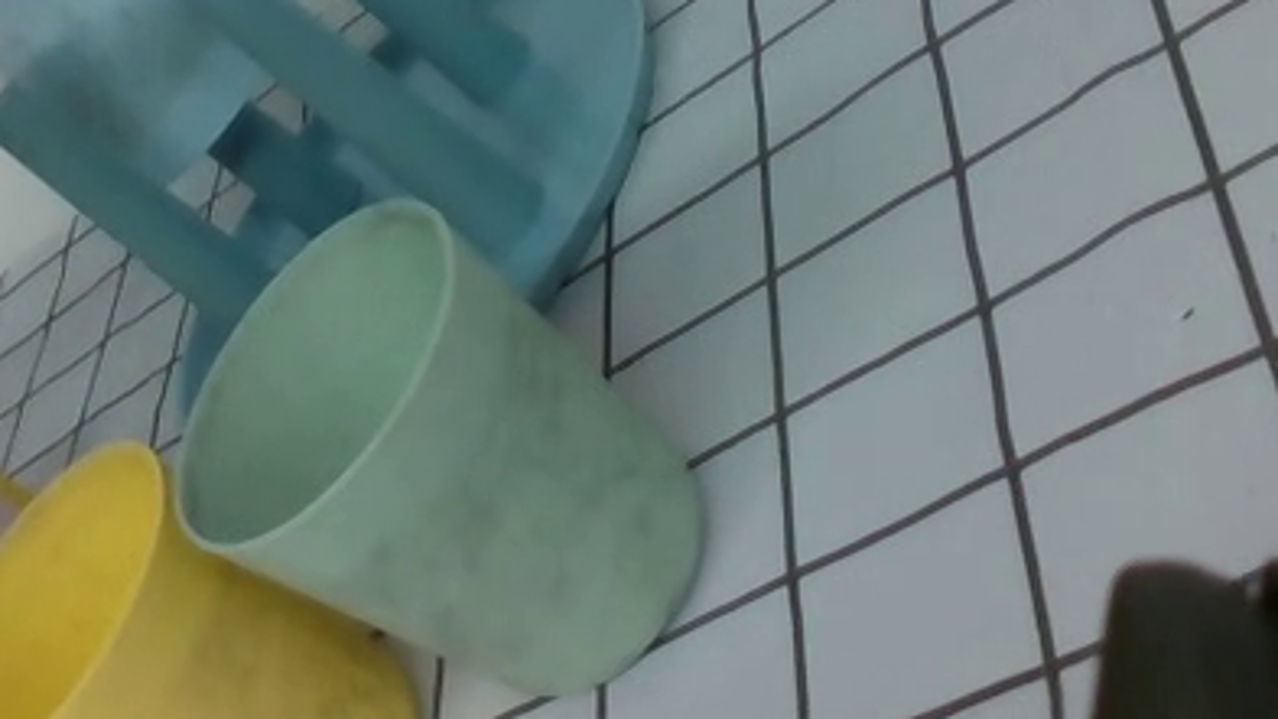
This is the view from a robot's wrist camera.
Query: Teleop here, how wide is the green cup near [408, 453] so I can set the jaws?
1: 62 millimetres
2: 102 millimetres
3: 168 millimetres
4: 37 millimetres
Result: 1
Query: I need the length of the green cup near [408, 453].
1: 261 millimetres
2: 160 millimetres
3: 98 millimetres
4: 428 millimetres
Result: 3
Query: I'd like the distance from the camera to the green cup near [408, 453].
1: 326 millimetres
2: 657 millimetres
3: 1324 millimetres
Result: 1
